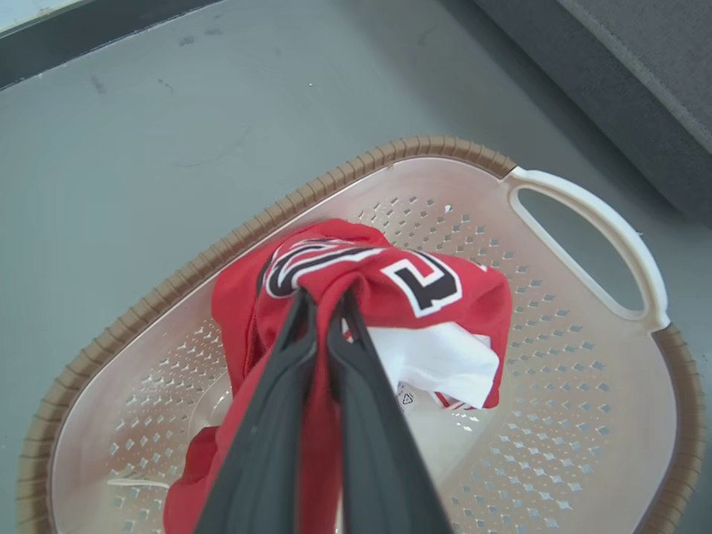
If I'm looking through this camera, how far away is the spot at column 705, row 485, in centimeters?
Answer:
Approximately 35.6 centimeters
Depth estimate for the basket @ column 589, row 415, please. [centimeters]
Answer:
Approximately 23.2 centimeters
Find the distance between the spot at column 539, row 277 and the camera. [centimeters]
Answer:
Approximately 24.1 centimeters
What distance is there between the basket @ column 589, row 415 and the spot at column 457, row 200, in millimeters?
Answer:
Approximately 162 millimeters
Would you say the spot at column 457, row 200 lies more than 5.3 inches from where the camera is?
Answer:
Yes
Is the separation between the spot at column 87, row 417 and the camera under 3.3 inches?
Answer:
No
